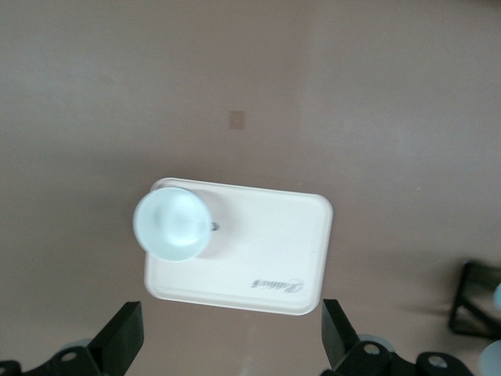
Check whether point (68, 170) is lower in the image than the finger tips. No.
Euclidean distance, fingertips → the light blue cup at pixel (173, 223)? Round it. 36 cm.
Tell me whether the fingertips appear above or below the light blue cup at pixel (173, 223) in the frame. Below.
